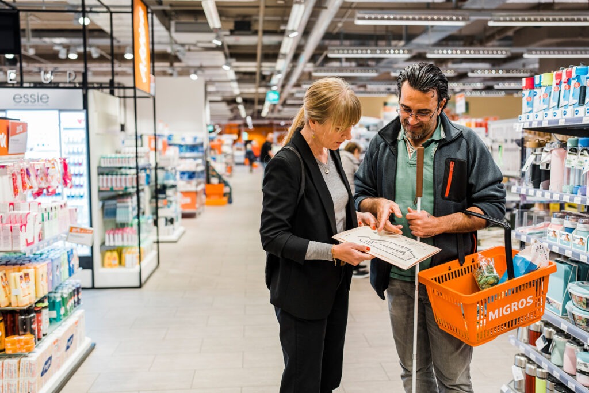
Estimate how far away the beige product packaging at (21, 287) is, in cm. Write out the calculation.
Opposite edges: (18, 271), (20, 307)
True span ≈ 21.9 cm
Span in the image = √((20 − 18)² + (307 − 271)²) = 36 px
Focal length ≈ 500 px
Depth = focal length × true span / span in the image = 500 × 21.9 / 36 = 304.2 cm
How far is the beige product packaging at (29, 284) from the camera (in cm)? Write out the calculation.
Opposite edges: (24, 266), (33, 303)
True span ≈ 24.1 cm
Span in the image = √((33 − 24)² + (303 − 266)²) = 38 px
Depth = focal length × true span / span in the image = 500 × 24.1 / 38 = 317.1 cm
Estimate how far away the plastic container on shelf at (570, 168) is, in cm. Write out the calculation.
Opposite edges: (573, 137), (568, 193)
True span ≈ 30.7 cm
Span in the image = √((573 − 568)² + (193 − 137)²) = 56 px
Depth = focal length × true span / span in the image = 500 × 30.7 / 56 = 274.1 cm
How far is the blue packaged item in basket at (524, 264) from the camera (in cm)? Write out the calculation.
Opposite edges: (499, 279), (549, 259)
True span ≈ 22.1 cm
Span in the image = √((549 − 499)² + (279 − 259)²) = 54 px
Depth = focal length × true span / span in the image = 500 × 22.1 / 54 = 204.6 cm
